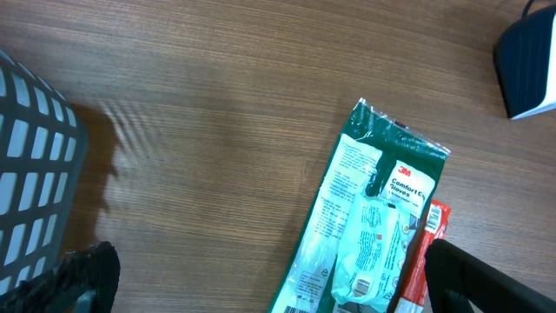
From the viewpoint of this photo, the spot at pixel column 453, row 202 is 351 millimeters away.
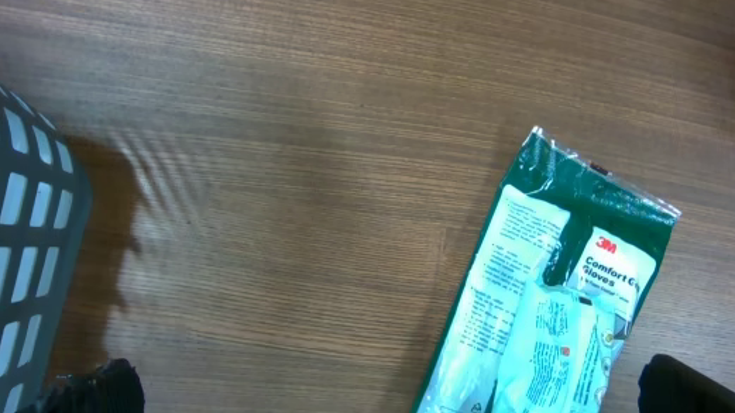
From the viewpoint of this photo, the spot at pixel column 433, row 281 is 318 millimeters away.
